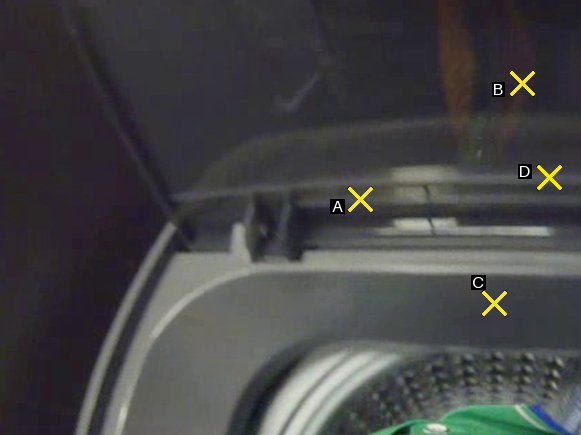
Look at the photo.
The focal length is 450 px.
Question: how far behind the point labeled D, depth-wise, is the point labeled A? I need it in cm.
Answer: 4.4cm

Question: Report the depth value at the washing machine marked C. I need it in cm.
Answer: 17.2cm

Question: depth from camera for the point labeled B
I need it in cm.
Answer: 15.1cm

